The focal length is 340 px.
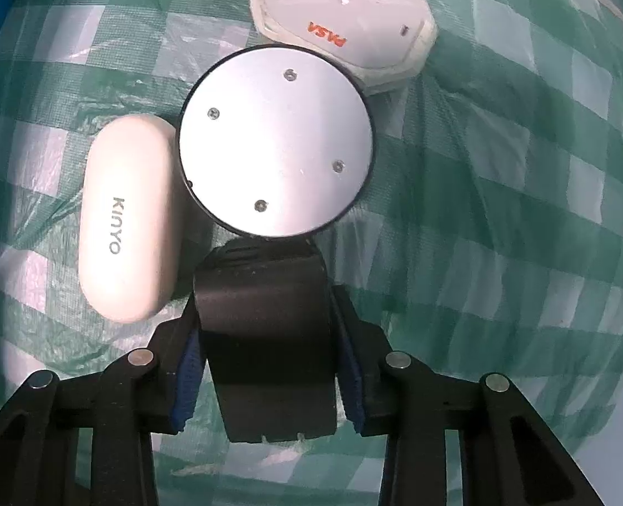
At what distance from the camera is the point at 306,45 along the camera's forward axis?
0.10 metres

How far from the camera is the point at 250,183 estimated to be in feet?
0.32

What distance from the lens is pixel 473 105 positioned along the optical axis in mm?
124

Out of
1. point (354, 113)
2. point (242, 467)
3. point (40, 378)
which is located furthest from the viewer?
point (242, 467)

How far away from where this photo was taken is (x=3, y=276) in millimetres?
121

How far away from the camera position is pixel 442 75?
0.12 meters

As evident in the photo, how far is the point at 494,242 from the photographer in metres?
0.14

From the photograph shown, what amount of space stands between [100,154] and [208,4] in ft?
0.25

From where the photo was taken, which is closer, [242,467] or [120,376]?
[120,376]

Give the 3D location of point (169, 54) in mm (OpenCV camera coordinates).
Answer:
(-54, -77, 109)

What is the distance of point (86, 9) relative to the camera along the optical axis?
0.323ft

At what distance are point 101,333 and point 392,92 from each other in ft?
0.53

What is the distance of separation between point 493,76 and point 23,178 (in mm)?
219

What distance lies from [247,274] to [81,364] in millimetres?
115

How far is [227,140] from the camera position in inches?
3.65

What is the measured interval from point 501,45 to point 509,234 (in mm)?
86

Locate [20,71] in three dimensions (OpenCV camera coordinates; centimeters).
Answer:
(-13.6, -8.2, 10.0)

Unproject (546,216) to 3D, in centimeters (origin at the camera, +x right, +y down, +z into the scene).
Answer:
(11.4, -1.3, 13.7)

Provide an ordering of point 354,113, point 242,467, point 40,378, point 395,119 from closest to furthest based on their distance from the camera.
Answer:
point 40,378 < point 354,113 < point 395,119 < point 242,467

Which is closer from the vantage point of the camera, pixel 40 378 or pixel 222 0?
pixel 40 378

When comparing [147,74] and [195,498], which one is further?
[195,498]

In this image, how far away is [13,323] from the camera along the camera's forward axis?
0.414 feet

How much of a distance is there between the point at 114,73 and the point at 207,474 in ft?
0.66
